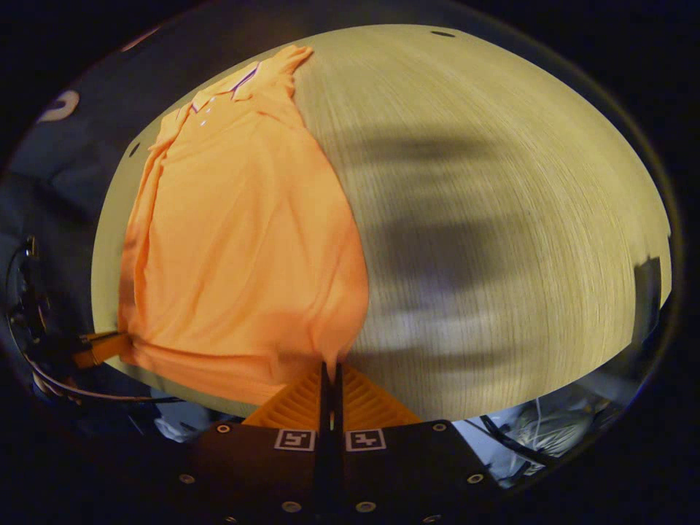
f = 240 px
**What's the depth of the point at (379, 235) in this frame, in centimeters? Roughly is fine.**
14

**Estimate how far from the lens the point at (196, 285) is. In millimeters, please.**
170

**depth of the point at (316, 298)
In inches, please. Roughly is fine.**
6

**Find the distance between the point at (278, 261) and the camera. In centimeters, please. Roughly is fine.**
15

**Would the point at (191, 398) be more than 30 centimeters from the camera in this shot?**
nope

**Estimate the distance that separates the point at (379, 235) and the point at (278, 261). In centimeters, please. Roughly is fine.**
7

